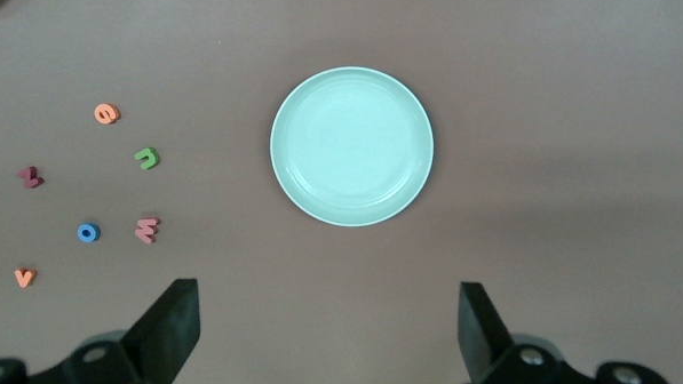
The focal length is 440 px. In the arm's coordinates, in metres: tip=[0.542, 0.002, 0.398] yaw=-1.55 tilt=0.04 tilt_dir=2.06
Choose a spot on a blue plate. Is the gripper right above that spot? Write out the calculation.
Blue plate: at (352, 135)
Going straight down, the gripper lands at: (361, 136)
Gap right in the image ≈ -0.011 m
Gap up in the image ≈ 0.001 m
Image right, in the arm's axes = (cos(yaw), sin(yaw)) = (cos(-1.55), sin(-1.55)) = (0.021, -1.000)
Image up, in the arm's axes = (-sin(yaw), cos(yaw)) = (1.000, 0.021)
Move = gap right × image right + gap up × image up = -0.011 × (0.021, -1.000) + 0.001 × (1.000, 0.021) = (0.001, 0.011) m
New position = tip + move = (0.542, 0.002) + (0.001, 0.011) = (0.543, 0.013) m
Distance to move = √(0.001² + 0.011²) = 0.011 m
Lined up (within 0.02 m)? 0.011 < 0.02, so yes
